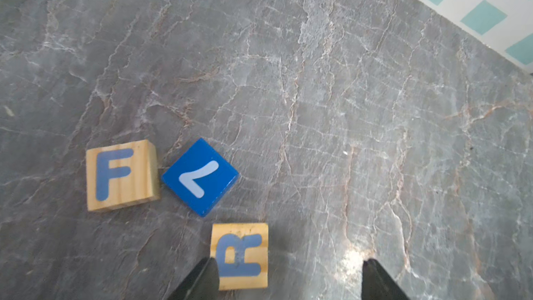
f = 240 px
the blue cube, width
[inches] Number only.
1.2

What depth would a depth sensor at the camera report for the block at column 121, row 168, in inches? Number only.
4.9

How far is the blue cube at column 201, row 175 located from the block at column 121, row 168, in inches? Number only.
1.6

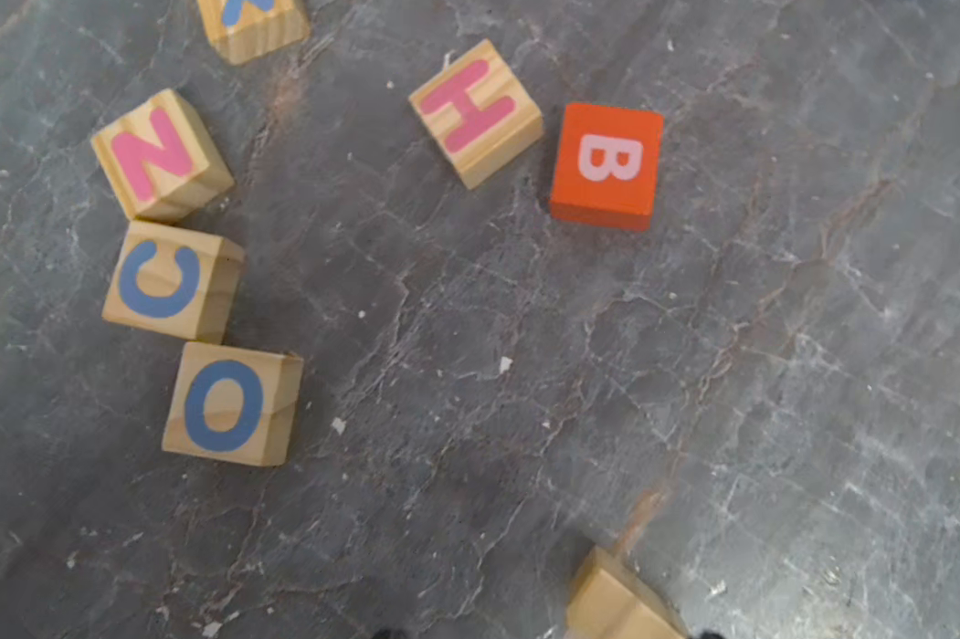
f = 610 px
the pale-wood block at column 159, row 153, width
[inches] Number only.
1.3

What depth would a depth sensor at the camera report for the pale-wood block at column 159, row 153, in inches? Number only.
7.4

